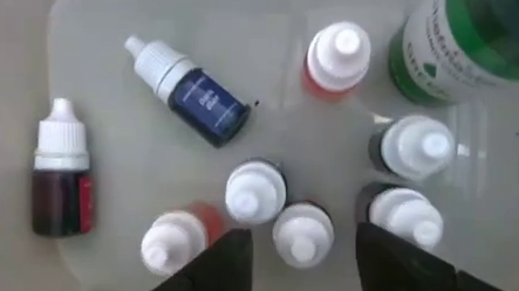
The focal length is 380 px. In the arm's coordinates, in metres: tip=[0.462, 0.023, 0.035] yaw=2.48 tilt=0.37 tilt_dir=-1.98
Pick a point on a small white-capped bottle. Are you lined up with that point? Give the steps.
Small white-capped bottle: pixel (302, 229)
Going straight down, the gripper lands at: (306, 236)
Gap right in the picture ≈ -0.001 m
Gap up in the picture ≈ 0.003 m
Picture right, in the arm's axes = (cos(yaw), sin(yaw)) = (cos(2.48), sin(2.48)) = (-0.789, 0.614)
Picture up, in the arm's axes = (-sin(yaw), cos(yaw)) = (-0.614, -0.789)
Move = gap right * picture right + gap up * picture up = -0.001 * (-0.789, 0.614) + 0.003 * (-0.614, -0.789) = (-0.001, -0.003) m
Target = tip + move = (0.462, 0.023) + (-0.001, -0.003) = (0.461, 0.020) m
Distance to move = sqrt((-0.001)^2 + (-0.003)^2) = 0.003 m
Lined up (within 0.02 m)? 0.003 < 0.02, so yes
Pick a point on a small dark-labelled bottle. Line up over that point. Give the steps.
Small dark-labelled bottle: pixel (62, 181)
Going straight down, the gripper lands at: (306, 236)
Gap right in the picture ≈ -0.084 m
Gap up in the picture ≈ 0.014 m
Picture right, in the arm's axes = (cos(yaw), sin(yaw)) = (cos(2.48), sin(2.48)) = (-0.789, 0.614)
Picture up, in the arm's axes = (-sin(yaw), cos(yaw)) = (-0.614, -0.789)
Move = gap right * picture right + gap up * picture up = -0.084 * (-0.789, 0.614) + 0.014 * (-0.614, -0.789) = (0.058, -0.063) m
Target = tip + move = (0.462, 0.023) + (0.058, -0.063) = (0.520, -0.040) m
Distance to move = sqrt(0.058^2 + (-0.063)^2) = 0.086 m
Lined up before the move (within 0.02 m)? 0.086 >= 0.02, so no
